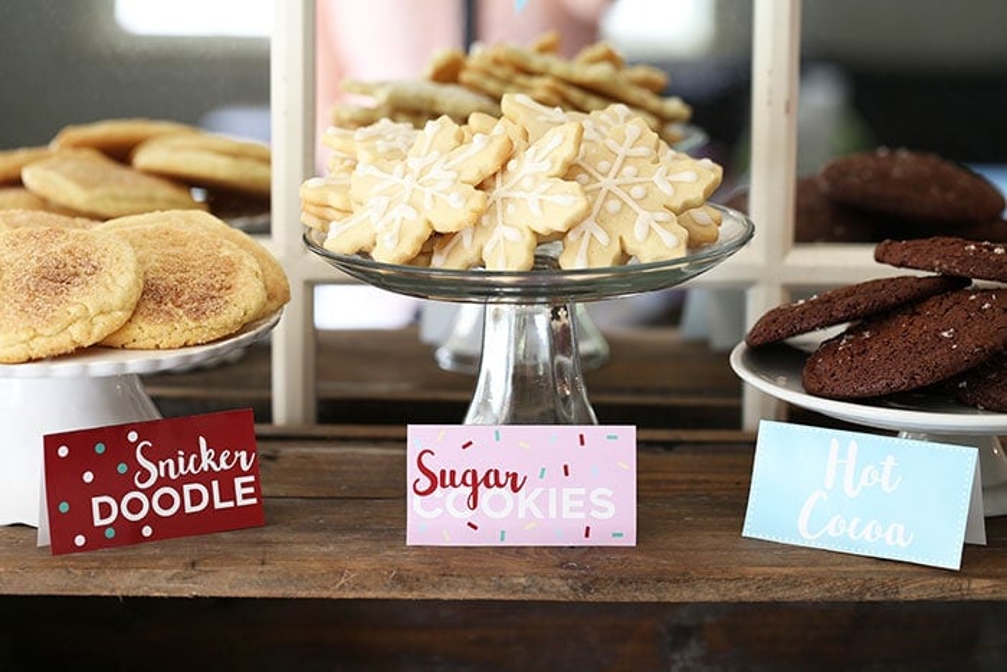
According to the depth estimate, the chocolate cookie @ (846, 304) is 873 millimeters from the camera.
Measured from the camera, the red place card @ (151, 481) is 855 millimeters away.
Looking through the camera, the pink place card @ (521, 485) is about 847 millimeters away.
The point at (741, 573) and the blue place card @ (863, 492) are 63 millimeters apart.
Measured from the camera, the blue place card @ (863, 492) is 845 millimeters away.
